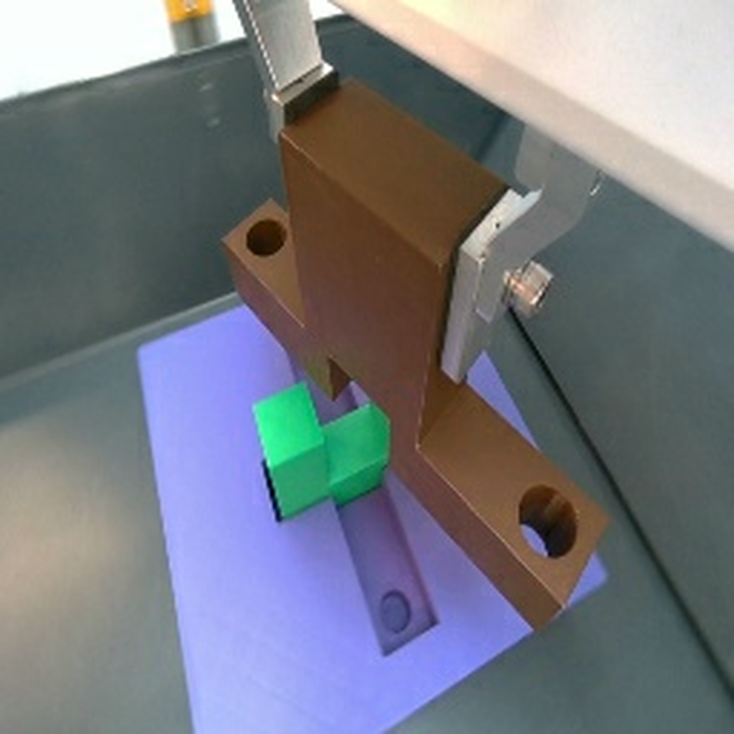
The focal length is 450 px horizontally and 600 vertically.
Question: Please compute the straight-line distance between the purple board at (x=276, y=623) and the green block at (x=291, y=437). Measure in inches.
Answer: approximately 3.1 inches

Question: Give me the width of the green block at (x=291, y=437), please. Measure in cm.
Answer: approximately 3.1 centimetres

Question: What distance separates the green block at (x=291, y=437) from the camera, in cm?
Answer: approximately 23.1 centimetres

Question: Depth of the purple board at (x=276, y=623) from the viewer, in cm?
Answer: approximately 24.2 centimetres

